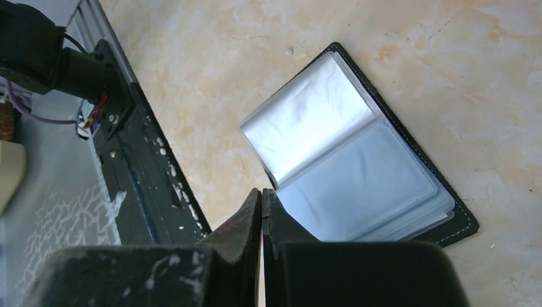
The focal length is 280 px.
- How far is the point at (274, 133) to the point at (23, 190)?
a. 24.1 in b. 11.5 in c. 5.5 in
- a
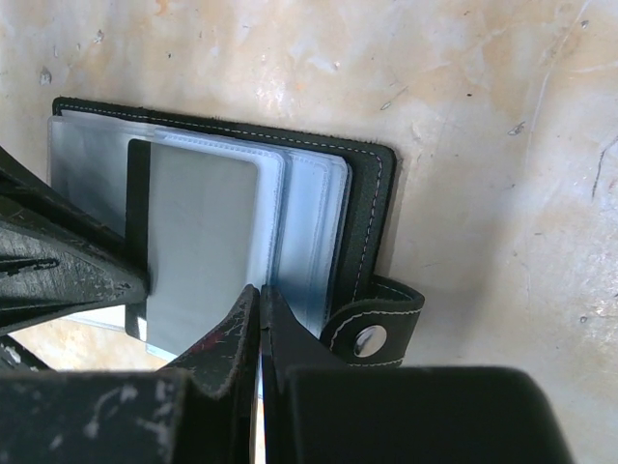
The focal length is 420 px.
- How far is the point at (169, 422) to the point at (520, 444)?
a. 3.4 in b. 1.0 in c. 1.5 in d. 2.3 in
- b
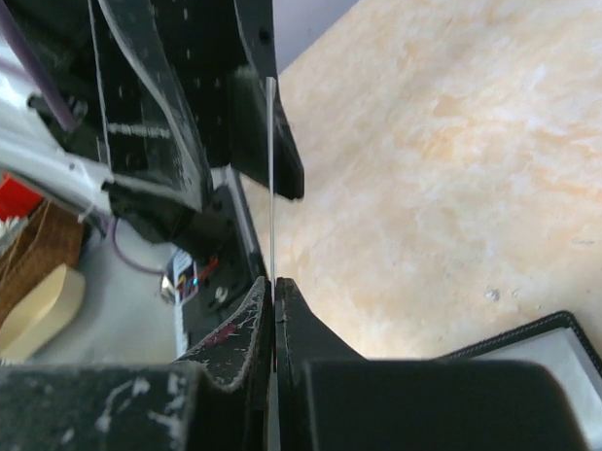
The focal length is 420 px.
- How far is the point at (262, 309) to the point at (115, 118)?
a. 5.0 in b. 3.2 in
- a
